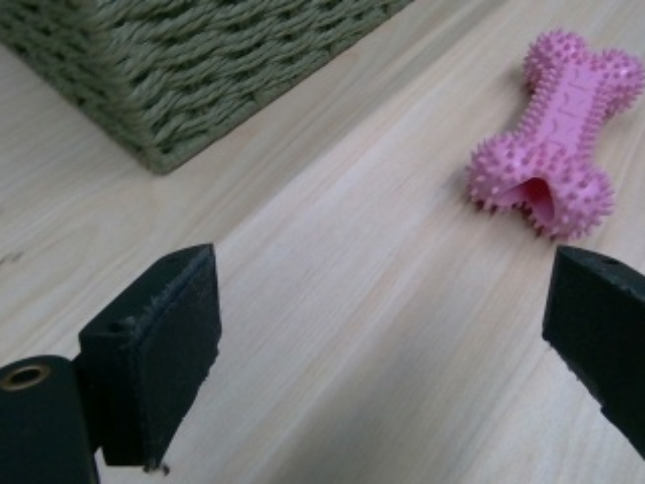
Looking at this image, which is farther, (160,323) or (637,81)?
(637,81)

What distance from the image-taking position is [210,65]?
7.20 inches

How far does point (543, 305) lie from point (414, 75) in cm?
14.2

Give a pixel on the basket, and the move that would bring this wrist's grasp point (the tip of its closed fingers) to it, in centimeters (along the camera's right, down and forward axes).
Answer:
(180,69), offset (-7.1, -7.5, 6.2)

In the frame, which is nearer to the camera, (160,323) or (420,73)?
(160,323)

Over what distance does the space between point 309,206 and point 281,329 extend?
0.06 metres

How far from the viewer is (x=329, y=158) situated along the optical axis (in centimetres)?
20.7

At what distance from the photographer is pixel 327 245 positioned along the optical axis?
183 mm

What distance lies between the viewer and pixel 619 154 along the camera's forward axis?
21.1 cm

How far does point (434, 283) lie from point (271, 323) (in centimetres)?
6.6

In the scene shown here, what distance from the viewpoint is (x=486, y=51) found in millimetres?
252

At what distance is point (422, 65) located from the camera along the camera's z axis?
24.4cm

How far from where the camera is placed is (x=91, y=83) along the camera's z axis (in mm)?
177

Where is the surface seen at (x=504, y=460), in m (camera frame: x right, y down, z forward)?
(0.060, 0.072, 0.140)

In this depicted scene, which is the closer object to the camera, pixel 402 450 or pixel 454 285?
pixel 402 450

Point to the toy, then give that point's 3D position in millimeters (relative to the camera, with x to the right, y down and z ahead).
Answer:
[555, 142], at (96, -41, 175)

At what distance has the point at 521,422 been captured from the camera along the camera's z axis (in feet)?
0.48

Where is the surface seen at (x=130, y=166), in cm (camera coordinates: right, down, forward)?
(-8.7, -3.4, 20.3)

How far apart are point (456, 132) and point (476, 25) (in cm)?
9.7
